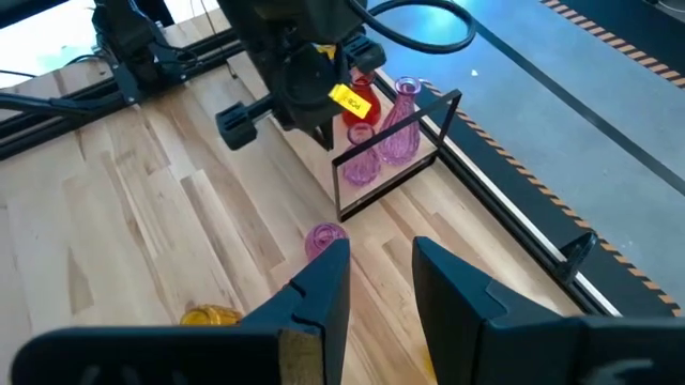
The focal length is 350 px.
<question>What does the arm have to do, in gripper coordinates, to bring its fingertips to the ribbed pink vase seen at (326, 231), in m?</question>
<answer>left: 0.04, then down: 0.15, then forward: 0.30</answer>
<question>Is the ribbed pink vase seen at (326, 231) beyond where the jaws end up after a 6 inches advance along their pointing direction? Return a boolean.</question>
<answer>True</answer>
